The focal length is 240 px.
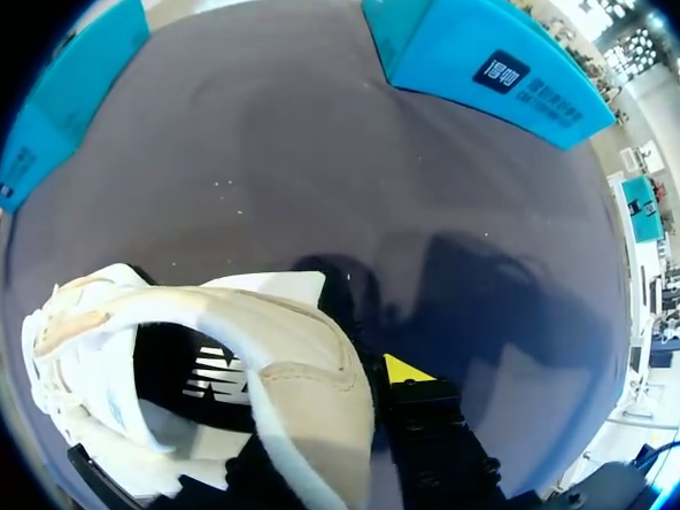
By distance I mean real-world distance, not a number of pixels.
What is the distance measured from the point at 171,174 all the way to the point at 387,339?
21.8 centimetres

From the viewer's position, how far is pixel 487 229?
0.629 feet

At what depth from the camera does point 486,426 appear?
6.10 inches

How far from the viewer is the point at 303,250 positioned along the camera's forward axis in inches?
6.46

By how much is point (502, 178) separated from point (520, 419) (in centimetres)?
27.1

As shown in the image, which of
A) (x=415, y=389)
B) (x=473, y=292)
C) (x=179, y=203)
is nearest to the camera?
(x=415, y=389)

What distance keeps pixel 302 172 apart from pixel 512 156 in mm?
247

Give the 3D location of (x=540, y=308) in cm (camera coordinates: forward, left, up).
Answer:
(18.7, -21.2, -5.5)

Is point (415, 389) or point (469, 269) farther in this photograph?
point (469, 269)

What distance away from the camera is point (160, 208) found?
0.503 feet

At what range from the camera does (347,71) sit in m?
0.205

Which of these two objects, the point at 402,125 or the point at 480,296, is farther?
the point at 402,125

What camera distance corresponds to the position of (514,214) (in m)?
0.202

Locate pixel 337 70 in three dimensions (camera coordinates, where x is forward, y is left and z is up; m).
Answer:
(0.204, 0.009, 0.197)

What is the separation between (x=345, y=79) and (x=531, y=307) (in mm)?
303

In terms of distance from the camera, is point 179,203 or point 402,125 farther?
point 402,125

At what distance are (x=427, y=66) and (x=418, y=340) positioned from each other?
0.253 meters

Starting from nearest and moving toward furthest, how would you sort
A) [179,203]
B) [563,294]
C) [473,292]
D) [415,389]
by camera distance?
[415,389] < [179,203] < [473,292] < [563,294]

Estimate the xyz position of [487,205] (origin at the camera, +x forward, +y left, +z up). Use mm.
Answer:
(197, -140, 50)

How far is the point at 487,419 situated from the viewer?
0.514 feet

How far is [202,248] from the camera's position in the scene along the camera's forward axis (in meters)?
0.154

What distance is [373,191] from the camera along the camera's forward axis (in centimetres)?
18.0

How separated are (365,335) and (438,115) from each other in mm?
227
